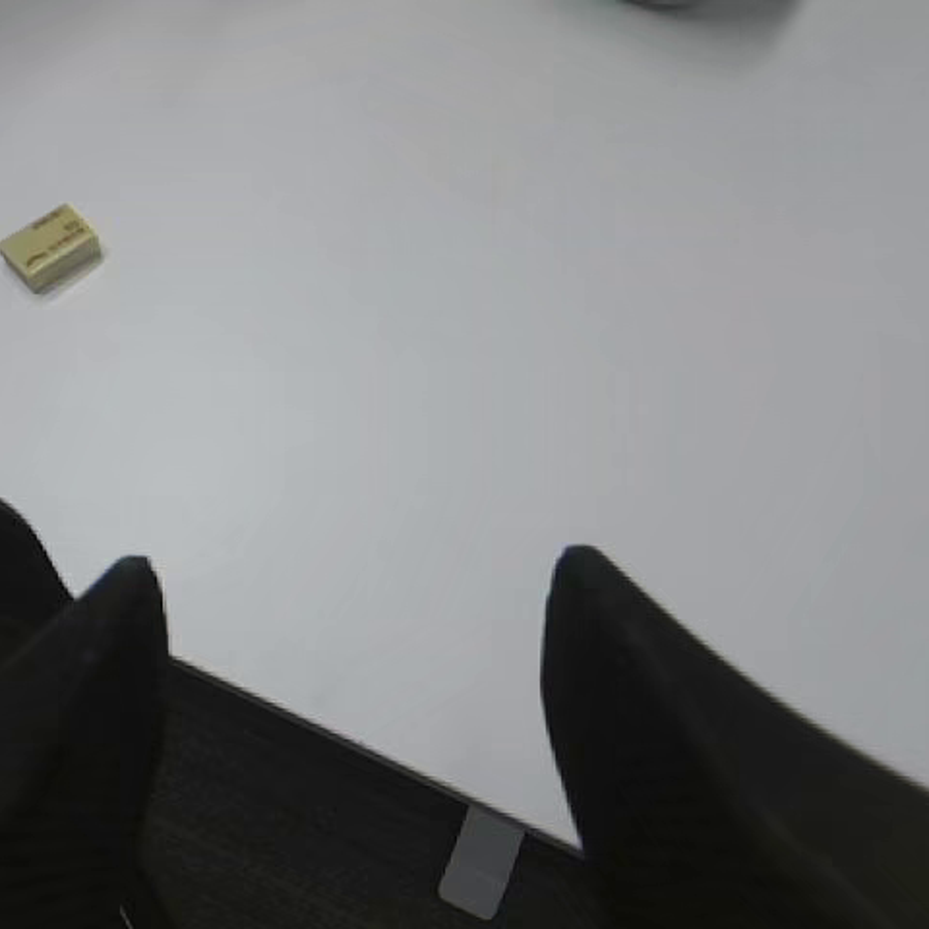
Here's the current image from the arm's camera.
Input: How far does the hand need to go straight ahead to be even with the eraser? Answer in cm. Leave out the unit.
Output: 26.6
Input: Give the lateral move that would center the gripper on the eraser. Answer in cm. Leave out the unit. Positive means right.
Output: -11.3
